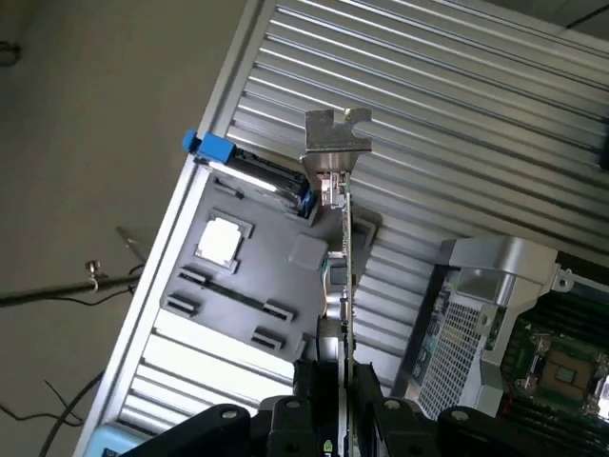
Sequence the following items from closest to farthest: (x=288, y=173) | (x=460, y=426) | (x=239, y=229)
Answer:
(x=460, y=426)
(x=288, y=173)
(x=239, y=229)

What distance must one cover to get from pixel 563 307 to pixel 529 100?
0.257m

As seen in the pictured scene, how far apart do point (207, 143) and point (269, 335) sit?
246mm

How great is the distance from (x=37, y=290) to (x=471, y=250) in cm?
54.5

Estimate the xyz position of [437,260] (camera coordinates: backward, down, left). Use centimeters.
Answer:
(-44.4, 3.3, -15.9)

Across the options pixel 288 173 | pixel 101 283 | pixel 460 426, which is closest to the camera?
pixel 460 426

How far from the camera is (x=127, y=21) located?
1.380 metres

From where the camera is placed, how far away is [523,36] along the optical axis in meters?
0.470

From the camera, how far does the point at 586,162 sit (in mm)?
466

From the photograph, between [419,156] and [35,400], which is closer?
[419,156]

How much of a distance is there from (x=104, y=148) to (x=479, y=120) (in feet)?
4.281

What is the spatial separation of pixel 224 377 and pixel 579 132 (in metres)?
0.539

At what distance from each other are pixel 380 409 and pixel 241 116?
435 millimetres

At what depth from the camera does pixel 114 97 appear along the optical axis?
1363mm

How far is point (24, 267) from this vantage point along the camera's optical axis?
4.407 ft

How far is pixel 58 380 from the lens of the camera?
131.1 cm

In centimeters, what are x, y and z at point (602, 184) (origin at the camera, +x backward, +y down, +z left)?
(-46.4, -6.1, -37.5)

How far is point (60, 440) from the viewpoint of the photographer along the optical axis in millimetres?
1300

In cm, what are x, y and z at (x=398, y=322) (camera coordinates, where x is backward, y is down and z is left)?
(-45.8, 10.9, -11.6)

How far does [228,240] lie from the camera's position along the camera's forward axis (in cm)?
44.9

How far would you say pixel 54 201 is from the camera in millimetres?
1350

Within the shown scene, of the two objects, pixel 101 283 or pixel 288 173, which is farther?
pixel 101 283

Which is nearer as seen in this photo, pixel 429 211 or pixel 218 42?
pixel 429 211
